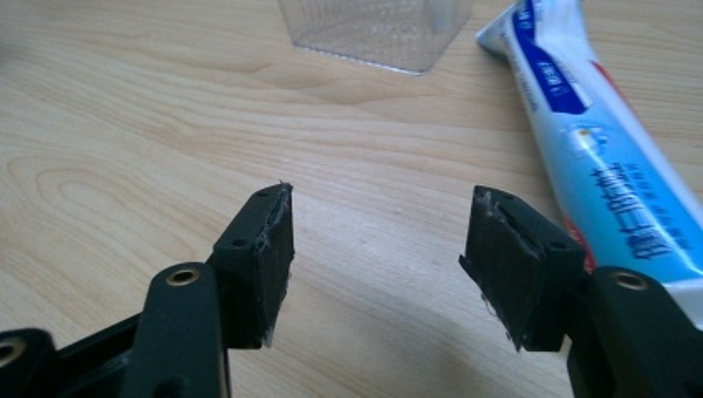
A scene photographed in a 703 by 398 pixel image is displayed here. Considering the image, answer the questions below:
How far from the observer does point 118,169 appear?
0.198 m

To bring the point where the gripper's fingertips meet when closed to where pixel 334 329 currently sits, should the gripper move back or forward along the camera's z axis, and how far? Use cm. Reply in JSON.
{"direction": "forward", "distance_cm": 2.0}

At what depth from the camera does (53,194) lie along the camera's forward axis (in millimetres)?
194

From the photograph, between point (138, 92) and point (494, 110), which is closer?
point (494, 110)

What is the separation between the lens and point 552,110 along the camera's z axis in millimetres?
133

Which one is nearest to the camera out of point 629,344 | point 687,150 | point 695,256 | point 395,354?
point 629,344

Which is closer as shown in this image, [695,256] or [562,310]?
[562,310]

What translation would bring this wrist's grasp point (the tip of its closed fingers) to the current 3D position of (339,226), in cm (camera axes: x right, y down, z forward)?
(-1.4, 0.5, 4.5)

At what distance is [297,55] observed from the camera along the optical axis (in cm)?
23.8

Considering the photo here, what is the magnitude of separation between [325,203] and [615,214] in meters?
0.108

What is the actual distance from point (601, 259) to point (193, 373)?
113 mm

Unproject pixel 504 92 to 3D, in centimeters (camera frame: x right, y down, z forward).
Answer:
(8.2, -5.7, 19.1)

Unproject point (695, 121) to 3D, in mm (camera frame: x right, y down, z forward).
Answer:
(157, -35, 163)

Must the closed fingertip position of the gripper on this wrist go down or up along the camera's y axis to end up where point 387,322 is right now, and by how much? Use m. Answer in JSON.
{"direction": "down", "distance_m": 0.038}

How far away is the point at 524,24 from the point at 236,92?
0.163 metres

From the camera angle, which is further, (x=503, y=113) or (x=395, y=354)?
(x=503, y=113)

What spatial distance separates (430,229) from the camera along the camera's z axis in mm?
150

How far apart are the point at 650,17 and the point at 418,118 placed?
0.516 feet

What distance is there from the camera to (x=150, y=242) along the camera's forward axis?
16.6 cm

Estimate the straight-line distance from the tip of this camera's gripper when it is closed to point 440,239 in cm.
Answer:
4.5

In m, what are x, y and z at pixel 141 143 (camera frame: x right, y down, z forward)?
(-0.122, -0.032, 0.208)

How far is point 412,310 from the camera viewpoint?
0.132 m

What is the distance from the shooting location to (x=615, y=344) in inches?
2.12

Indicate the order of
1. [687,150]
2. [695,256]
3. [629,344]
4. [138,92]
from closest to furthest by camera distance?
[629,344] → [695,256] → [687,150] → [138,92]

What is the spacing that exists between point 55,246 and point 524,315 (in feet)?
0.670

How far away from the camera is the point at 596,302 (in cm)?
6.2

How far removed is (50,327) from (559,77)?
0.229 m
